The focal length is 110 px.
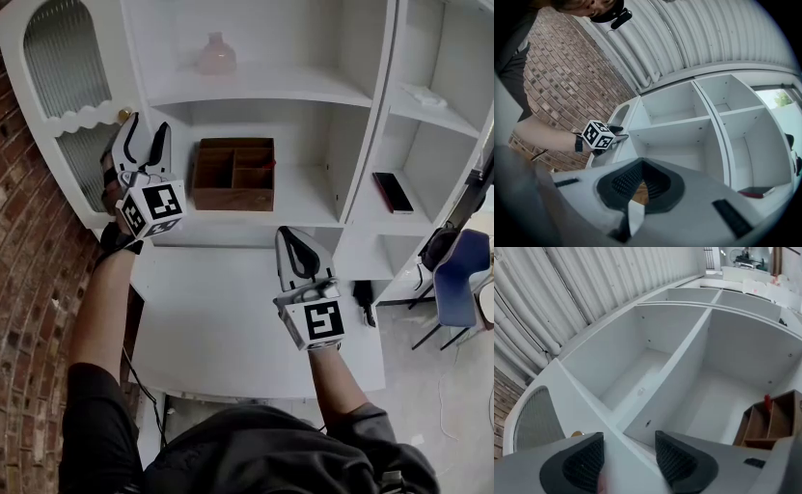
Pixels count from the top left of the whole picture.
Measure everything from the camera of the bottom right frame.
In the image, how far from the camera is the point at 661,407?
187 mm

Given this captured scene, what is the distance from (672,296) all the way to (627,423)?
2.325 ft

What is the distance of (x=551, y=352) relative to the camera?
0.65 m

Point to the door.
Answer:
[536, 417]

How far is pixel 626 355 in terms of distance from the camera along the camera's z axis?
50.2 cm

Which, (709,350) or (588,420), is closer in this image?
(588,420)

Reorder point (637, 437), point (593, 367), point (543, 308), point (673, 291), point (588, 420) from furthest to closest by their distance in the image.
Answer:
1. point (543, 308)
2. point (673, 291)
3. point (593, 367)
4. point (637, 437)
5. point (588, 420)

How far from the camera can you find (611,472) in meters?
0.07

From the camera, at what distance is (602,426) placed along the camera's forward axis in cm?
10.0

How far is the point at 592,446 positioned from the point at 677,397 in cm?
22.9

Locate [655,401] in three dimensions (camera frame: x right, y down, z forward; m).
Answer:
(0.011, 0.045, 0.152)

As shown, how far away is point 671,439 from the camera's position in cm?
7.3

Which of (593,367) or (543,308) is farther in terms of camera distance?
(543,308)

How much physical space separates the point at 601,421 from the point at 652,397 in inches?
2.78

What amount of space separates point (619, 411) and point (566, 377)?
0.28m

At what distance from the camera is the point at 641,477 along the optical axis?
6.7cm

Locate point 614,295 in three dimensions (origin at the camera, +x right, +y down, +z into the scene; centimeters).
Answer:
(-42.9, -105.7, 131.8)

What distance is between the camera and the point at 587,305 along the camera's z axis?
1.08 meters

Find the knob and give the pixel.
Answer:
(577, 433)
